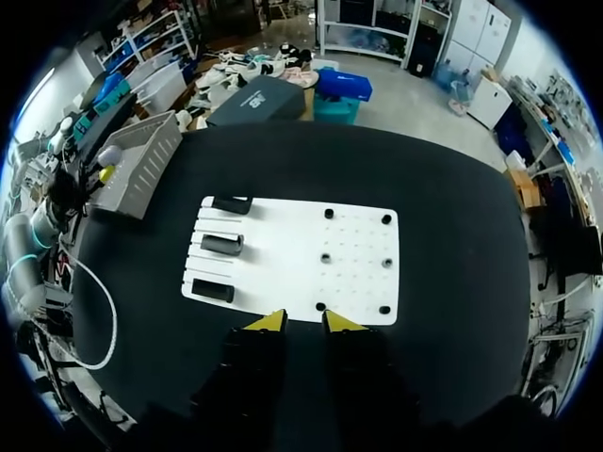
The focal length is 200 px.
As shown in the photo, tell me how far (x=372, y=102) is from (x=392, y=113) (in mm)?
222

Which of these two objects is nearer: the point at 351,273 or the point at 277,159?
the point at 351,273

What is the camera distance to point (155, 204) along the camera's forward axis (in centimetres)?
30.5

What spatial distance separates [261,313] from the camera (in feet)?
0.763

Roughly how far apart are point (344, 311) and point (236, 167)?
0.928 ft

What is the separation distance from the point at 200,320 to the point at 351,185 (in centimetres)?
30.0

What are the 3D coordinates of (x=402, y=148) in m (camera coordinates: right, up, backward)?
(0.182, 0.165, -0.314)

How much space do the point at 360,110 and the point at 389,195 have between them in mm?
1581

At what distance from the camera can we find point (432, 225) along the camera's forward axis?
0.263 metres

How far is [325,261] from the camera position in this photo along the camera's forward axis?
0.810ft

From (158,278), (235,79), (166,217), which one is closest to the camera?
(158,278)

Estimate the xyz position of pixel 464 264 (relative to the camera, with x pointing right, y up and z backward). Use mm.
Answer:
(254, -44, -240)

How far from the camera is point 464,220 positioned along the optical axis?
0.863 ft

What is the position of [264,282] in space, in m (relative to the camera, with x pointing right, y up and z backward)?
(-0.053, -0.058, -0.245)

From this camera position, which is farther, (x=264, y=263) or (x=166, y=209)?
(x=166, y=209)

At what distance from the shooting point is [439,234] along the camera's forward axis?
0.258 metres

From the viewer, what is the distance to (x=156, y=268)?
26.3 cm

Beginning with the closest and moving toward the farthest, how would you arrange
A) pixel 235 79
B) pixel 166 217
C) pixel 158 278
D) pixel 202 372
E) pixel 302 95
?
1. pixel 202 372
2. pixel 158 278
3. pixel 166 217
4. pixel 302 95
5. pixel 235 79

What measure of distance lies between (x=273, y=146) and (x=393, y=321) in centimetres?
33.5

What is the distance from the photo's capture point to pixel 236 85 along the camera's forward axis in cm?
64.5

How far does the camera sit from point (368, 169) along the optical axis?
29.9cm

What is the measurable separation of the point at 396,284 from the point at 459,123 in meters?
2.298

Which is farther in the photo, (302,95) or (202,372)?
(302,95)
